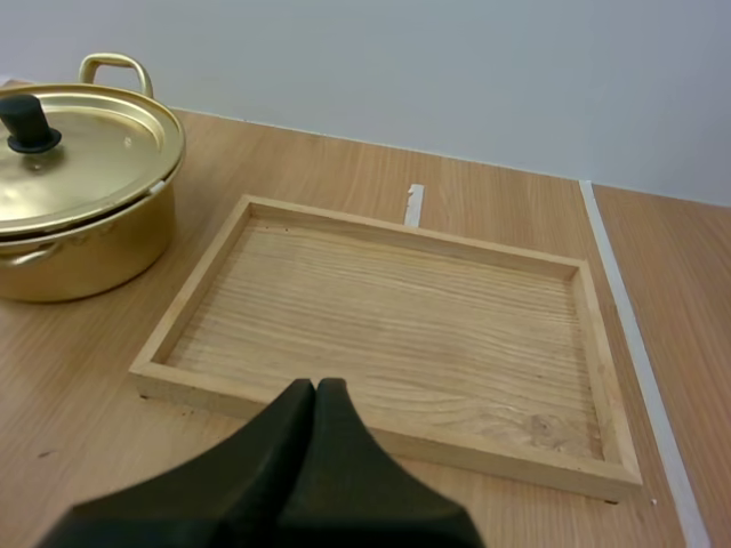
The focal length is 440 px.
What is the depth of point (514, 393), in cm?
25.7
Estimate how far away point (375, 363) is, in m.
0.26
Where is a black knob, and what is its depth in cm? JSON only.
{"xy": [21, 113], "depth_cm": 24.6}
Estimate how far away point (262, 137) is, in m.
0.44
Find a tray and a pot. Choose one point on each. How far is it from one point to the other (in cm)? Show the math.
Tray: at (468, 345), depth ~ 27.7 cm
Pot: at (93, 153), depth ~ 27.1 cm
Gap across the image ~ 26.2 cm
Depth gap = 27.7 - 27.1 = 0.6 cm
Total distance = sqrt(gap across the image**2 + depth gap**2) = sqrt(26.2**2 + 0.6**2) = 26.2 cm
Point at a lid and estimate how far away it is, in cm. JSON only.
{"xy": [112, 142], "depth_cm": 28.4}
